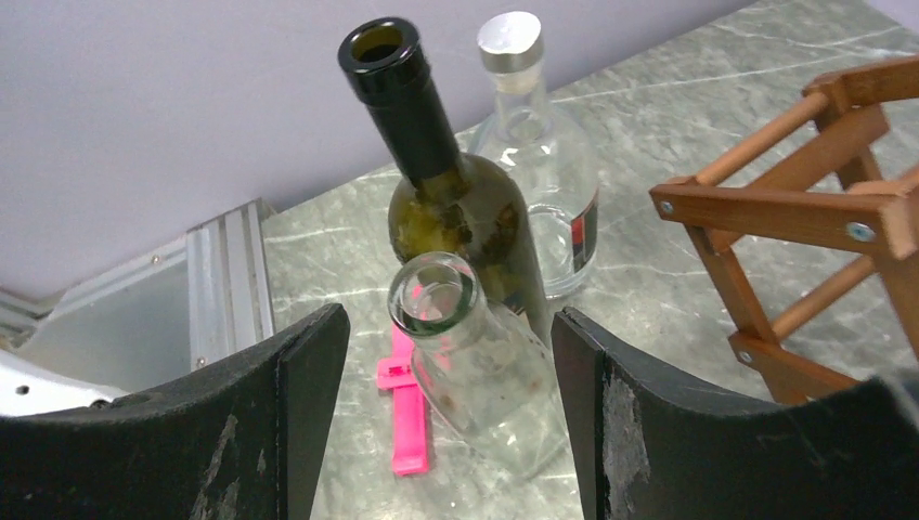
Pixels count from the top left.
the cap @ <512, 31> fingertip range - 16.2 centimeters
left/right shift for the bottle @ <531, 138> - right: 4.5 centimeters
fingertip plane to the bottle @ <531, 138> - 16.4 centimeters
